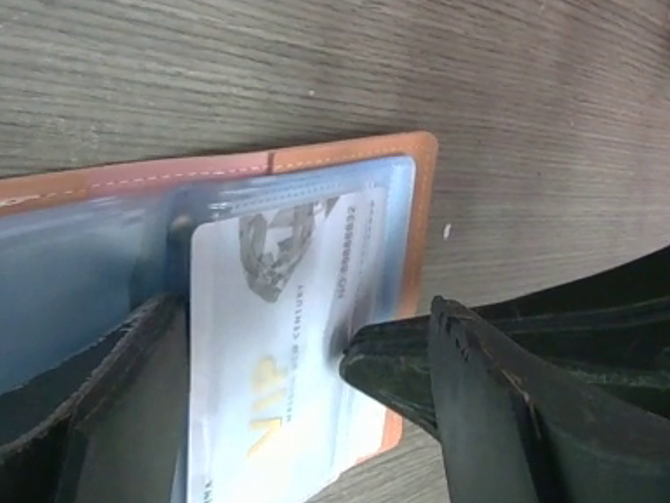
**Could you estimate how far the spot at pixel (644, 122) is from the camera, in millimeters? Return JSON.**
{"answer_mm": 313}

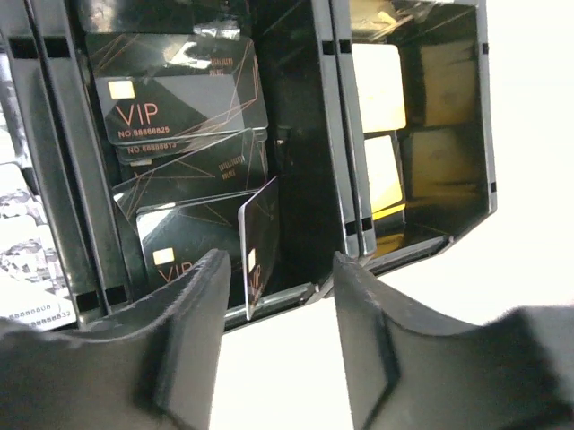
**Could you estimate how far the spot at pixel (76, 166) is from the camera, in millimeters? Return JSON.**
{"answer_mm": 122}

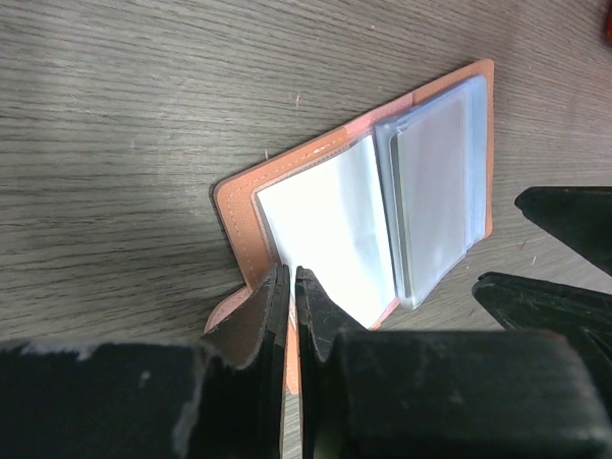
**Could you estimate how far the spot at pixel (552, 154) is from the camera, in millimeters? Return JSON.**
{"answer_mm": 294}

